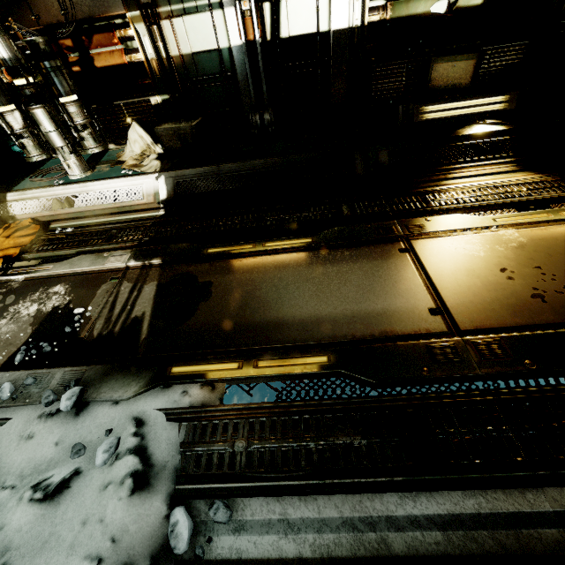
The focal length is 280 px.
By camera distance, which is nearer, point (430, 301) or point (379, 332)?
point (379, 332)

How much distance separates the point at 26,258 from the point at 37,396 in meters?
2.87

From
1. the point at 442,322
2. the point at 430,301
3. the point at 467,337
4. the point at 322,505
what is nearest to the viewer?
the point at 322,505

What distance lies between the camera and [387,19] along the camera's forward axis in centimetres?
489

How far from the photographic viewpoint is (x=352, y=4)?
476 cm

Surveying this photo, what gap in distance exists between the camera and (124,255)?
3.89 meters

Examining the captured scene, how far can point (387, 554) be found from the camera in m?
1.53

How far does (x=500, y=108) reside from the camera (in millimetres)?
4777

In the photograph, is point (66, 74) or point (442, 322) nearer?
point (442, 322)

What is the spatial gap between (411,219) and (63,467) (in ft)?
13.7

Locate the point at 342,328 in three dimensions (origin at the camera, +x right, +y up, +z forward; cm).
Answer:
(55, -43, 263)

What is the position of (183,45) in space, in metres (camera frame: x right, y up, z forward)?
(-1.80, 4.30, 5.12)

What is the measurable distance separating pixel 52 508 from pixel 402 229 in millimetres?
3959

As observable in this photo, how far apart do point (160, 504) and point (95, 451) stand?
65 cm

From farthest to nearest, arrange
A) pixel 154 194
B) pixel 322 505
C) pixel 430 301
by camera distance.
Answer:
pixel 154 194 → pixel 430 301 → pixel 322 505

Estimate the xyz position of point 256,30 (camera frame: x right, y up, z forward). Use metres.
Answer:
(-0.44, 4.30, 4.82)

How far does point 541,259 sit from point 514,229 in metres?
0.56

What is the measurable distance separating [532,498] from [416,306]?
4.88ft

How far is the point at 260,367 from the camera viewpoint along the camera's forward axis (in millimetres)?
2393

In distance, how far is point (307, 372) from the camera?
2.31 m

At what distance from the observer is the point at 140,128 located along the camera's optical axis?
214 inches

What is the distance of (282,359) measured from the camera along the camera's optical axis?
7.95ft

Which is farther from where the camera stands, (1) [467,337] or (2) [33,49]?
(2) [33,49]
